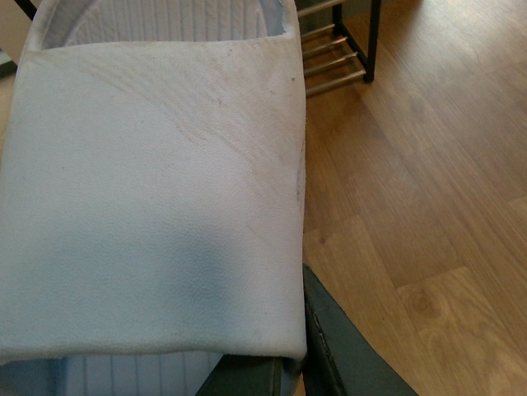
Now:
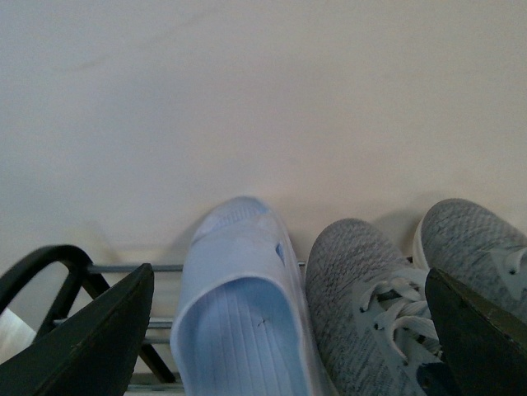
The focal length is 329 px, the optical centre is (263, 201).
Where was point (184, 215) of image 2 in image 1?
out of view
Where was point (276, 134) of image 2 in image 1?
out of view
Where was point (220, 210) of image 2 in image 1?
out of view
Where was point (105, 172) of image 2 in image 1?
out of view
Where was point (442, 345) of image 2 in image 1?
on the gripper
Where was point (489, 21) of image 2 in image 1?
out of view
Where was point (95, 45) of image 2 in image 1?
out of view
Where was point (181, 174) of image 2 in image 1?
out of view
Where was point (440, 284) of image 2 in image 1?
on the gripper
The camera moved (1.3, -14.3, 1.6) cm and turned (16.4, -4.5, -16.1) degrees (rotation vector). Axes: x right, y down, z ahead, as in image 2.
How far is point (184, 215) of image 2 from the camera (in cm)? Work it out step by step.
In image 1: out of view, so can't triangulate
Depth by eye ≈ 32.6 cm
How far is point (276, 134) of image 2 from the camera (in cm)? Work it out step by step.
In image 1: out of view, so can't triangulate
Depth by eye ≈ 26.7 cm
